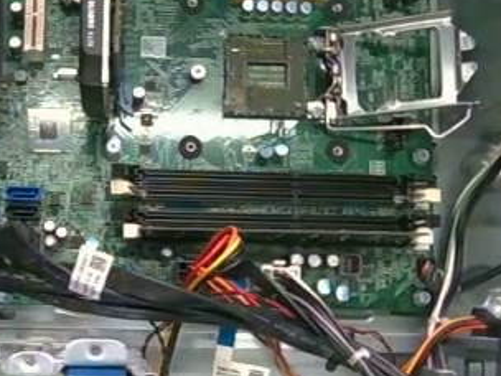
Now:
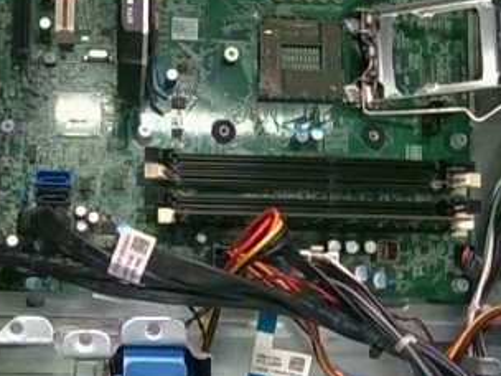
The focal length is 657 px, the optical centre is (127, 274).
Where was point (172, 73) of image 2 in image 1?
[139, 91]
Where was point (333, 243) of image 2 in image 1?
[296, 257]
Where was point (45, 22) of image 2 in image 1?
[15, 41]
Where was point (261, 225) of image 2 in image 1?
[218, 242]
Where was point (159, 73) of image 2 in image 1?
[126, 91]
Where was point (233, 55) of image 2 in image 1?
[200, 72]
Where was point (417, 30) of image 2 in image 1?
[381, 48]
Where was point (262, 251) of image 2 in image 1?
[221, 267]
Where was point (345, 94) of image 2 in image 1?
[309, 111]
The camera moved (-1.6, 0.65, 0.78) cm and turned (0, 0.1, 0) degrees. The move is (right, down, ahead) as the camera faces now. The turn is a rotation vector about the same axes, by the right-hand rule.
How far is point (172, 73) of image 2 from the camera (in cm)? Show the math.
Match in image 1: (139, 91)
Lens distortion: small
Without the rotation = (139, 91) rotated by (0, -0.1, 0) degrees = (138, 91)
Shift in x = 138 - 172 = -34 px
Pixels from centre = 138 - 127 = 11 px
Depth = (focal length * move right - pixels from centre * move ahead) / shift = (657 * (-1.6) - 11 * 0.78) / (-34) = (-1051.2 - 8.58) / (-34) = -1059.78 / (-34) = 31.2 cm
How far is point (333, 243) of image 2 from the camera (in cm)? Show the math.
Match in image 1: (296, 257)
Lens distortion: small
Without the rotation = (296, 257) rotated by (0, -0.1, 0) degrees = (295, 257)
Shift in x = 295 - 333 = -38 px
Pixels from centre = 295 - 127 = 168 px
Depth = (focal length * move right - pixels from centre * move ahead) / shift = (657 * (-1.6) - 168 * 0.78) / (-38) = (-1051.2 - 131.04) / (-38) = -1182.24 / (-38) = 31.1 cm
